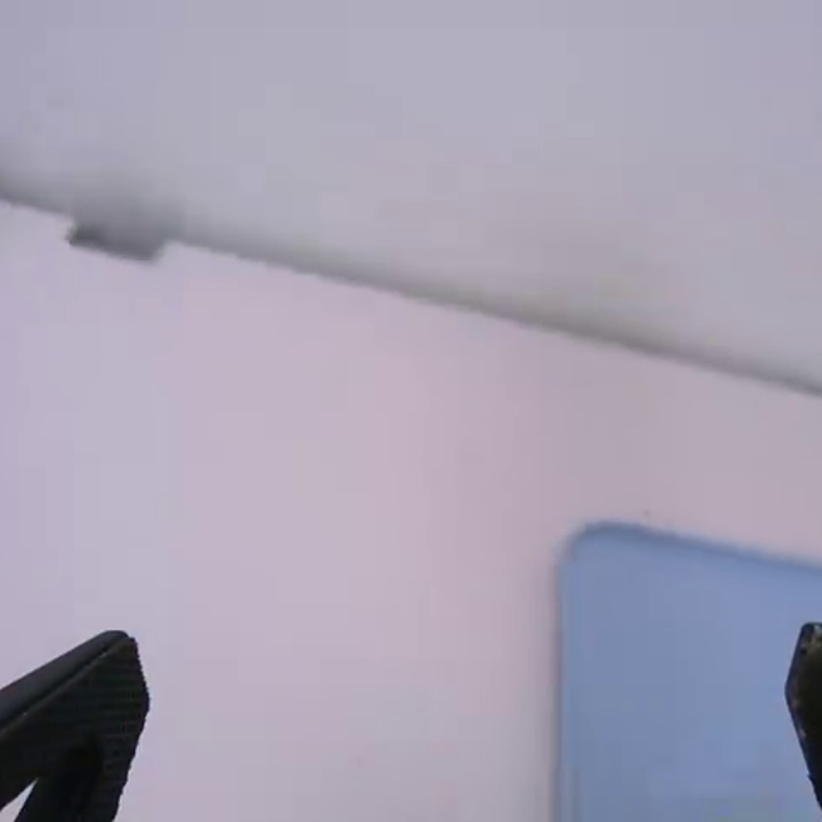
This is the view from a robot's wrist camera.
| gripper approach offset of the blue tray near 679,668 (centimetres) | 20.8 |
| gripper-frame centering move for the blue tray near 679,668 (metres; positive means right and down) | 0.122, 0.219 |
